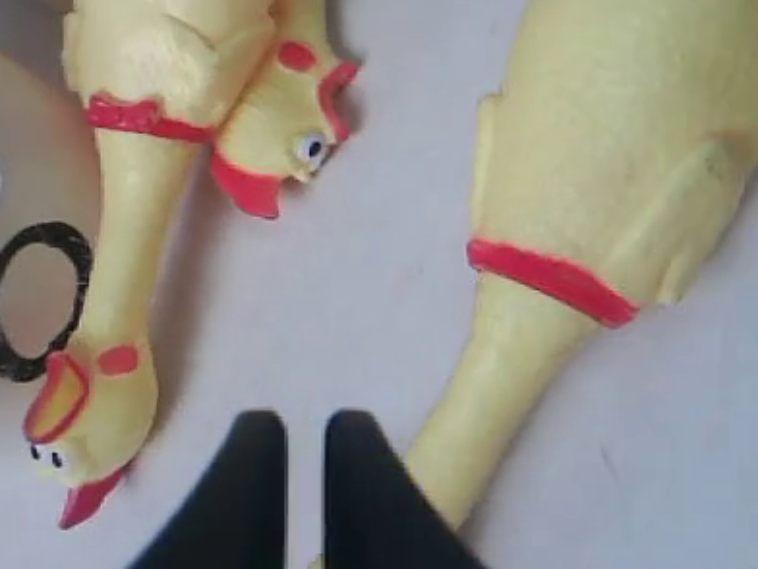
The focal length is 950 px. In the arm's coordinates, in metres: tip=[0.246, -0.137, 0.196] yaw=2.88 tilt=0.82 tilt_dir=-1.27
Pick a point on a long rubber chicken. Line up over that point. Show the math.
Long rubber chicken: pixel (675, 35)
Where the gripper would land: (638, 507)
Error right in the picture ≈ 0.033 m
Error up in the picture ≈ 0.123 m
Picture right, in the arm's axes = (cos(yaw), sin(yaw)) = (cos(2.88), sin(2.88)) = (-0.966, 0.259)
Picture up, in the arm's axes = (-sin(yaw), cos(yaw)) = (-0.259, -0.966)
Move = error right × picture right + error up × picture up = 0.033 × (-0.966, 0.259) + 0.123 × (-0.259, -0.966) = (-0.064, -0.110) m
Target = tip + move = (0.246, -0.137) + (-0.064, -0.110) = (0.182, -0.247) m
Distance to move = √((-0.064)² + (-0.110)²) = 0.127 m
Already lined up (within 0.02 m)? 0.127 ≥ 0.02, so no
